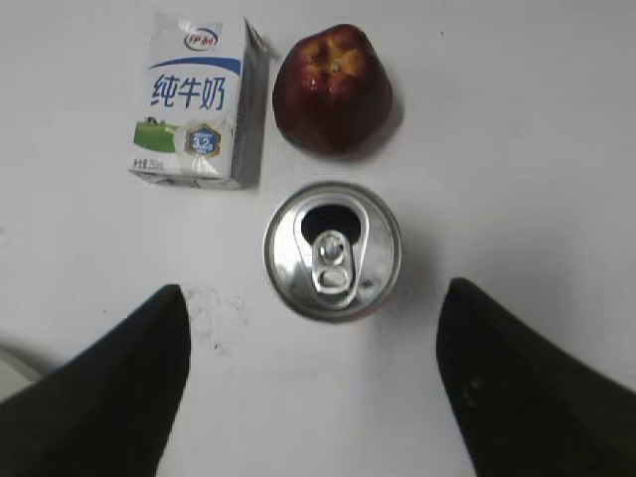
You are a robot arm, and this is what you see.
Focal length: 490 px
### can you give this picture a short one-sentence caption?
a gripper hovers over a drink can, a small milk carton and a dark red fruit on a white surface.

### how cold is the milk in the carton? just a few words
can't tell from a photo

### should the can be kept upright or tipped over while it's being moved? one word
upright

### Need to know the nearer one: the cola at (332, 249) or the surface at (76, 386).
The surface at (76, 386)

